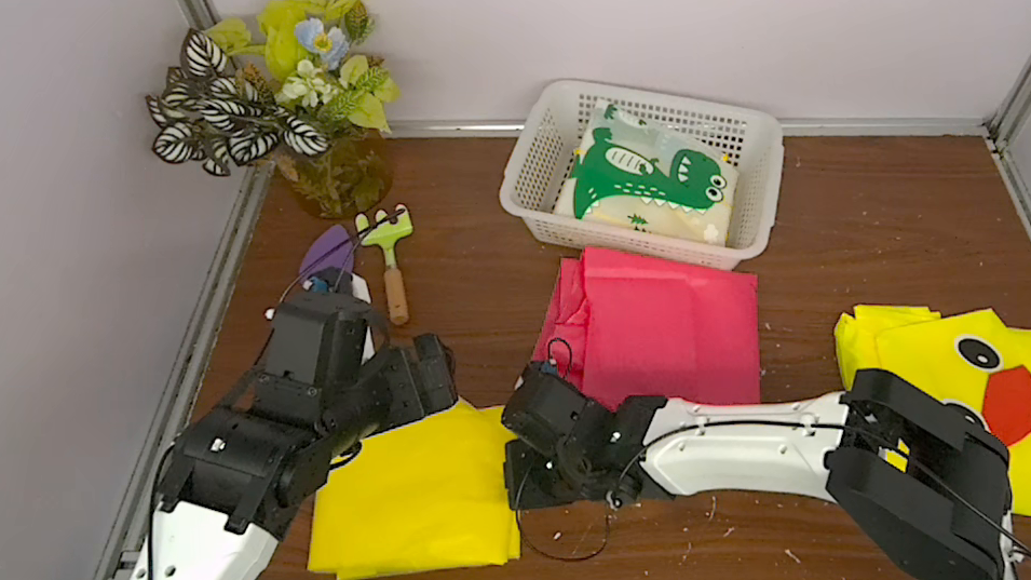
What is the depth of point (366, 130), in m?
0.99
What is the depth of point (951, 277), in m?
1.08
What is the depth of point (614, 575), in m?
0.83
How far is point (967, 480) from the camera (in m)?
0.51
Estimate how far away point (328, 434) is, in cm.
54.0
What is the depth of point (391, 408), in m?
0.66
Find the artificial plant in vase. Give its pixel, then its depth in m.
(300, 85), 0.967 m
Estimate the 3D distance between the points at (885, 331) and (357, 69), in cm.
74.1
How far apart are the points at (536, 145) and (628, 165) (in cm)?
13.5
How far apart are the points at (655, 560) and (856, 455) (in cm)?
41.5
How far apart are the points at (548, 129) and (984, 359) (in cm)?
64.4
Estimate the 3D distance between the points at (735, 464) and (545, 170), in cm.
64.0
